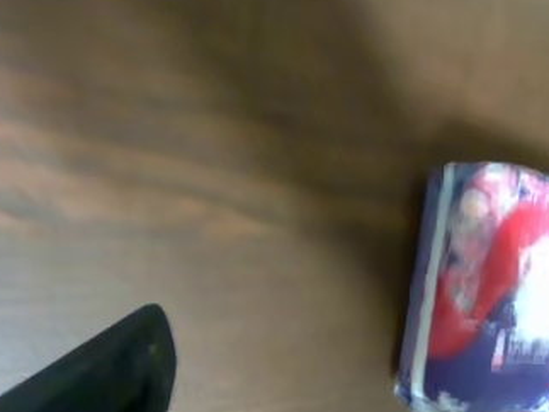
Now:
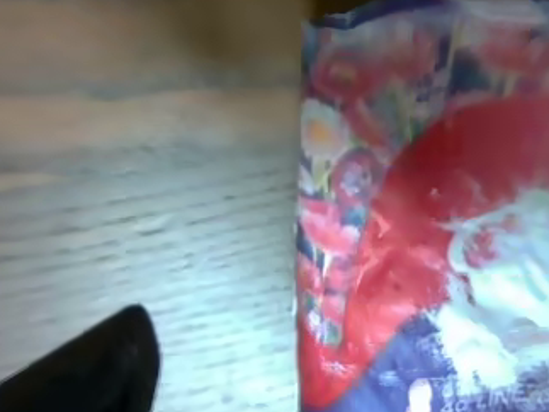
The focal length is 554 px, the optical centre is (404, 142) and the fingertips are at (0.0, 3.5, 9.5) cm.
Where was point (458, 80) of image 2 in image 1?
[522, 191]
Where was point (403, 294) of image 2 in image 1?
[502, 282]
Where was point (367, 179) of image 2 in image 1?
[492, 226]
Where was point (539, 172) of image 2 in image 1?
[546, 233]
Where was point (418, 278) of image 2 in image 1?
[508, 275]
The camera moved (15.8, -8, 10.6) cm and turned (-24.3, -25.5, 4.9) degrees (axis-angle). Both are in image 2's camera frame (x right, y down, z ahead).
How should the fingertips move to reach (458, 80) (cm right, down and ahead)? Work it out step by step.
Match in image 1: (522, 191)
Lens distortion: small
Without the rotation = (522, 191) rotated by (24.3, 25.5, -4.9) degrees = (847, -101)
Disparity in x = 847 - 458 = 389 px
Pixels from centre = 847 - 404 = 443 px
Depth = (focal length * move right - pixels from centre * move ahead) / disparity = (554 * 15.8 - 443 * 10.6) / 389 = (8753.2 - 4695.8) / 389 = 4057.4 / 389 = 10.4 cm
Right of the camera = (x - centre x) * depth / focal length = (458 - 404) * 10.4 / 554 = 1.0 cm
Down from the camera = (y - centre y) * depth / focal length = (80 - 142) * 10.4 / 554 = -1.2 cm
From the fingertips = (right, down, depth) - fingertips = (1.0, -1.2, 10.4) - (0.0, 3.5, 9.5) = (1.0, -4.7, 0.9) cm
Would the fingertips close on that exact spot? no
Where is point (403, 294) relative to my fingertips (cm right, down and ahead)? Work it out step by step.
Match in image 1: (502, 282)
Lens distortion: small
Without the rotation = (502, 282) rotated by (24.3, 25.5, -4.9) degrees = (803, 20)
Disparity in x = 803 - 403 = 400 px
Pixels from centre = 803 - 404 = 399 px
Depth = (focal length * move right - pixels from centre * move ahead) / disparity = (554 * 15.8 - 399 * 10.6) / 400 = (8753.2 - 4229.4) / 400 = 4523.8 / 400 = 11.3 cm
Right of the camera = (x - centre x) * depth / focal length = (403 - 404) * 11.3 / 554 = 0.0 cm
Down from the camera = (y - centre y) * depth / focal length = (294 - 142) * 11.3 / 554 = 3.1 cm
From the fingertips = (right, down, depth) - fingertips = (0.0, 3.1, 11.3) - (0.0, 3.5, 9.5) = (0.0, -0.4, 1.8) cm
Would the fingertips close on that exact spot? no
